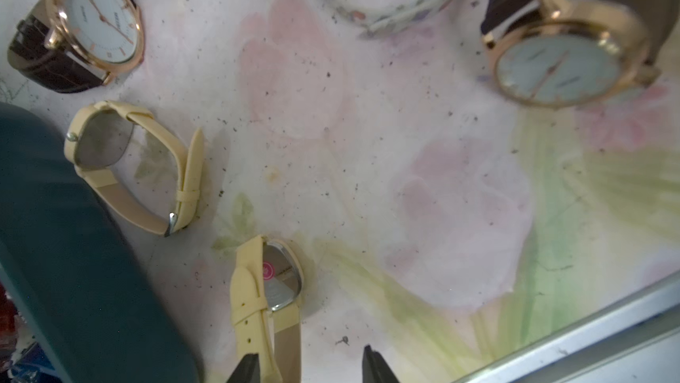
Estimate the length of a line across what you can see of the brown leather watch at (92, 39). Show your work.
Actual size ~ 7.2 cm
Edges: (12, 39), (143, 39)
Apparent size = 143 - 12 = 131 px
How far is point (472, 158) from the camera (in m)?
0.12
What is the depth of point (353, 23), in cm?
12.2
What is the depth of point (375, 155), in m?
0.13
